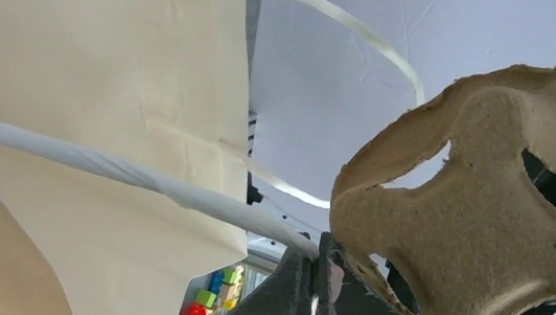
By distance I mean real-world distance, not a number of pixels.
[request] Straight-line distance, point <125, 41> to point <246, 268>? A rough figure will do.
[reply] Around 35 inches, point to point.
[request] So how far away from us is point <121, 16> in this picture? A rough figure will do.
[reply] Close to 6 inches.
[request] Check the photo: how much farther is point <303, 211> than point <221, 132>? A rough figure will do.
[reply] Estimated 28 inches.
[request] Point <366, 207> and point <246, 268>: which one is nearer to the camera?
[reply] It looks like point <366, 207> is nearer.
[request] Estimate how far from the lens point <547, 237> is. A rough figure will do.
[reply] Roughly 4 inches.
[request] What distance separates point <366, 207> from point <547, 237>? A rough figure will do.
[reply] Just about 2 inches.
